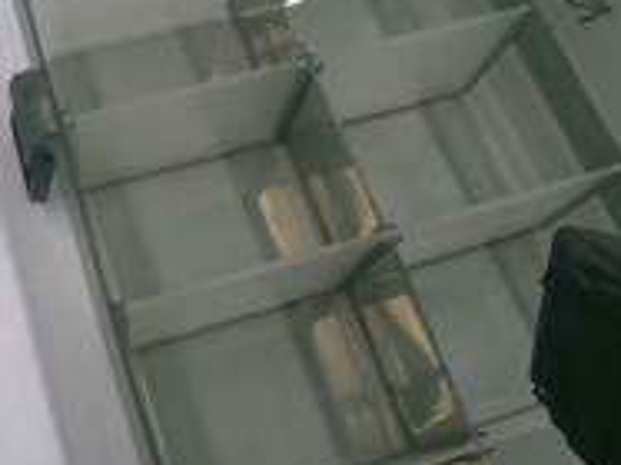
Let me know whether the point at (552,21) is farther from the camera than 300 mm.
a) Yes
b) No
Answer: b) No
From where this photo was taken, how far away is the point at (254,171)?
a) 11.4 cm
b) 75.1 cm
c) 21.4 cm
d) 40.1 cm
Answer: c) 21.4 cm
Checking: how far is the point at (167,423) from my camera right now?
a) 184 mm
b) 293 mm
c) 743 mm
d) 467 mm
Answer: a) 184 mm
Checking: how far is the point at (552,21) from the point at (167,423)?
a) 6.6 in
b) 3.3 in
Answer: a) 6.6 in
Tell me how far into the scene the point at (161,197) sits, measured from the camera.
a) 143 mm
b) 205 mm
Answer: b) 205 mm
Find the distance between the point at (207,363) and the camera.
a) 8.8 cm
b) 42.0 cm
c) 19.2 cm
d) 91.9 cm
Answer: c) 19.2 cm
